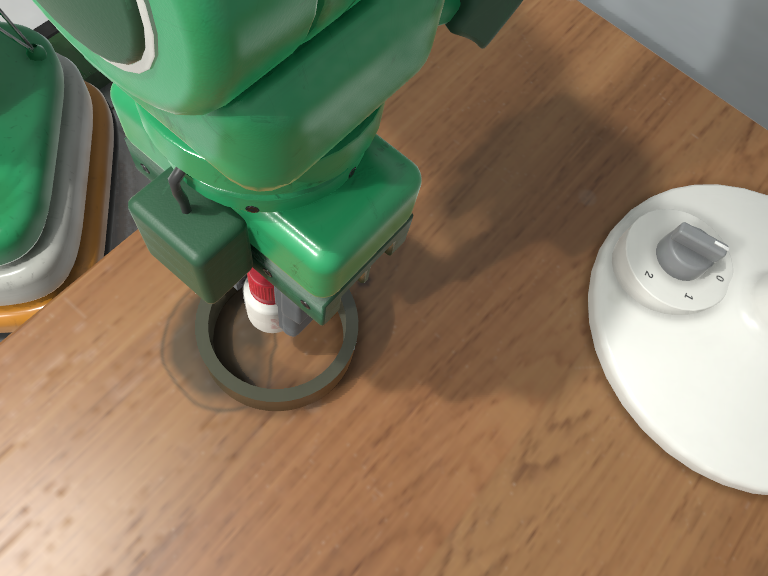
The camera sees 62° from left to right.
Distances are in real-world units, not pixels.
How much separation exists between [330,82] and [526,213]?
0.323 m

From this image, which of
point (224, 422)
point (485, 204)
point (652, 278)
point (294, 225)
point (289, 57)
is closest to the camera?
point (289, 57)

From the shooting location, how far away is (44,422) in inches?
13.65

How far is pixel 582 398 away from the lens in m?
0.390

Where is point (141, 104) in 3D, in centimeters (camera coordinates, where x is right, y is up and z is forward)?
(-5.8, 4.4, 15.1)

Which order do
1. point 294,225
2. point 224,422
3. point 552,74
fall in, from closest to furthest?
1. point 294,225
2. point 224,422
3. point 552,74

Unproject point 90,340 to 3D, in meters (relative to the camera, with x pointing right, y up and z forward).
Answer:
(-0.169, -0.030, 0.367)

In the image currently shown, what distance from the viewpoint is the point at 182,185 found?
196mm

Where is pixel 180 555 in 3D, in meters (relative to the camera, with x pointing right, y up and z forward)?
(-0.105, -0.138, 0.330)

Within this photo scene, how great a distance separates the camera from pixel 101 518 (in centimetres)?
33.2

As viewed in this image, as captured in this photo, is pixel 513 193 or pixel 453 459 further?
pixel 513 193

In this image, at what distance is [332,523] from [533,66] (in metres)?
0.361

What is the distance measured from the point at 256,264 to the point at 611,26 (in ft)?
1.388

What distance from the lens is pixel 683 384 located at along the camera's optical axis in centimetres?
37.7

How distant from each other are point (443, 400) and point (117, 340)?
0.193m

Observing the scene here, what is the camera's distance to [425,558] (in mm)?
344

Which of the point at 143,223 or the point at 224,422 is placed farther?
the point at 224,422

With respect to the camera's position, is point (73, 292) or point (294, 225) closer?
point (294, 225)

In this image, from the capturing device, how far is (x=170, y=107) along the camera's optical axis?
0.387 ft

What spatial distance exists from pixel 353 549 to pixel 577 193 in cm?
27.8

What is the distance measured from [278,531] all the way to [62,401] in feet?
0.457

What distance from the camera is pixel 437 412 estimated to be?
0.376 metres

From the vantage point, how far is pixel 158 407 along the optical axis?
1.171 ft
